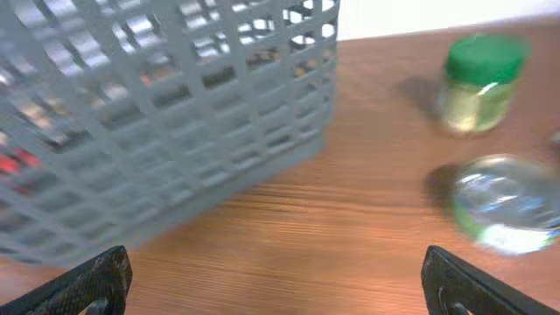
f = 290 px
State the lateral offset of the tin near (503, 206) with respect to the gripper tips. Answer in mm. Just the number. Use signs: + is left.
-172
Tell me the along-axis distance from the gripper's tips to the tin near (503, 206). Answer in mm. Just the number.
109
